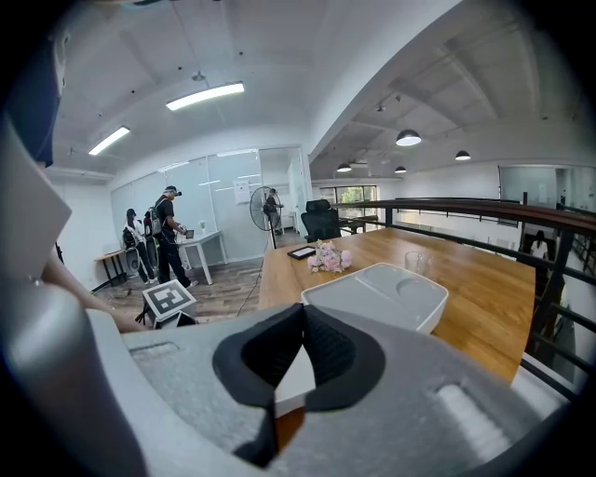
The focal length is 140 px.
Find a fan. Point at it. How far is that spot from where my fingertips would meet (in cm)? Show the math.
Where the fingertips would meet: pixel (290, 302), depth ≈ 10.7 cm
Fan: pixel (264, 211), depth ≈ 258.0 cm
Forward = object depth - fingertip depth = 258.0 - 10.7 = 247.3 cm
Right of the fingertips ≈ -65.1 cm
Down from the fingertips ≈ -52.4 cm
Straight-line distance = √(forward² + right² + down²) = √(247.3² + (-65.1)² + (-52.4)²) = 261.0 cm
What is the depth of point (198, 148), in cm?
246.5
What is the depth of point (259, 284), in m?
2.01
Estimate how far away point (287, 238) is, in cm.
399.5
